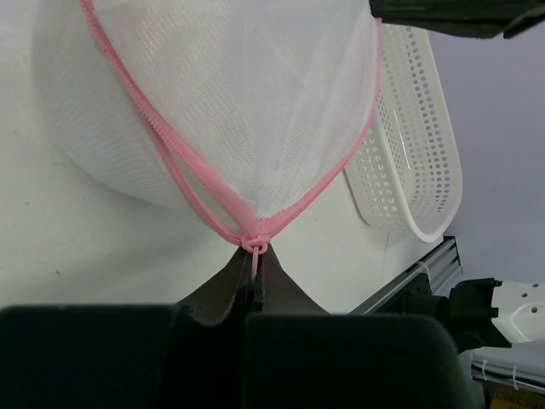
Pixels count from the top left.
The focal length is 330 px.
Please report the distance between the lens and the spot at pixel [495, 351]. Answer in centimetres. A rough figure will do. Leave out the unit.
73
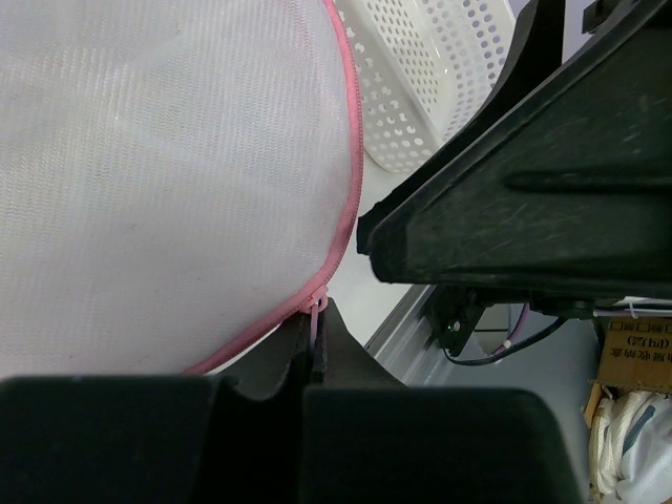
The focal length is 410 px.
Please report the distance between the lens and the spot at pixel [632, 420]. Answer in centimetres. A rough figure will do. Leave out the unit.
63
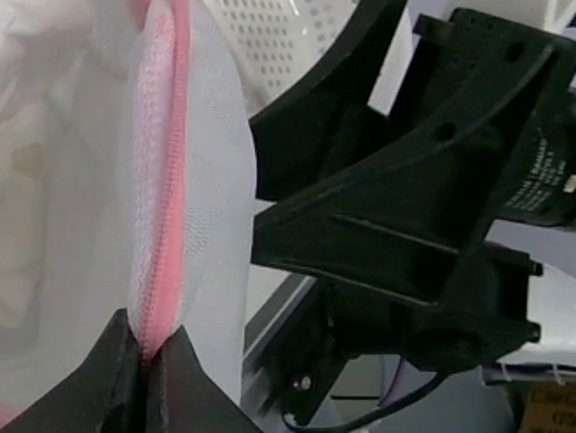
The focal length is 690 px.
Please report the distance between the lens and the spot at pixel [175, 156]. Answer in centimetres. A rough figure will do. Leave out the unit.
14
